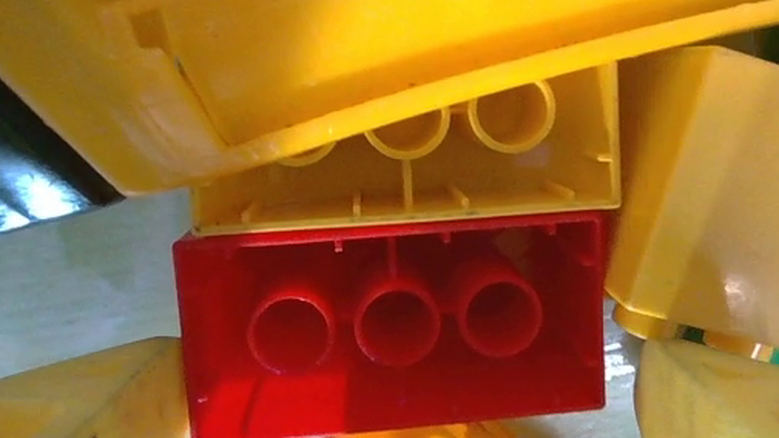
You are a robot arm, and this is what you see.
**Give the lateral move that would center the gripper on the overturned red brick at [391, 327]. A rough figure will do.**
Left 3 mm.

